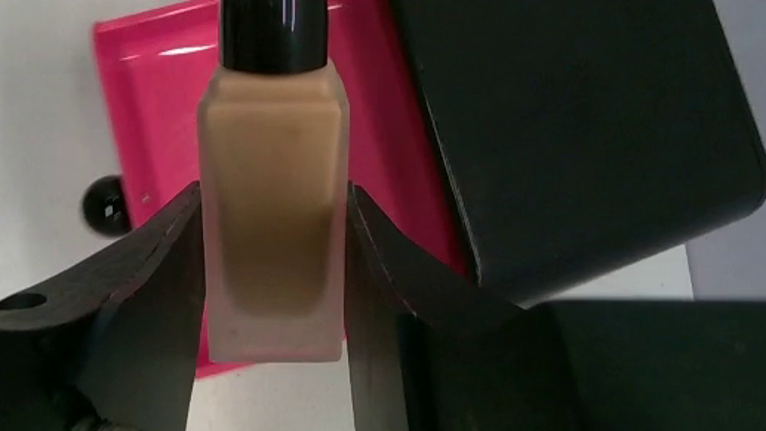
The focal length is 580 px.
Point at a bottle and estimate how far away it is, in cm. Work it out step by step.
Pixel: (274, 105)
Endpoints: (199, 139), (347, 139)
Size in the image = 347 - 199 = 148 px
Real size ≈ 3.1 cm
Depth = focal length · real size / size in the image = 580 · 3.1 / 148 = 12.1 cm
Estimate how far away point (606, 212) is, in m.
0.268
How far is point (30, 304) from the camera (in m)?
0.071
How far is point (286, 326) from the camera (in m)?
0.137
